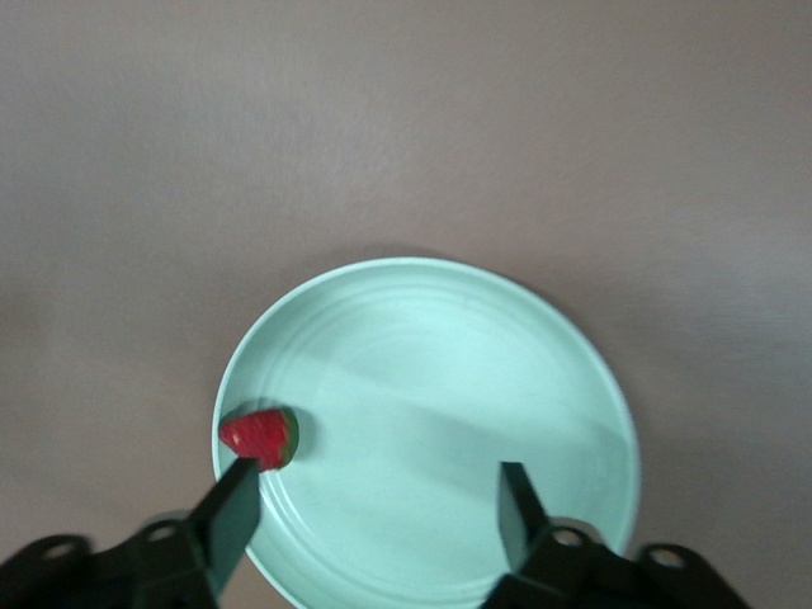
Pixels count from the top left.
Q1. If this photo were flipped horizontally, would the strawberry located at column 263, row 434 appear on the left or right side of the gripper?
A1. right

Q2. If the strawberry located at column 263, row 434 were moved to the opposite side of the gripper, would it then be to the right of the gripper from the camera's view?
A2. yes

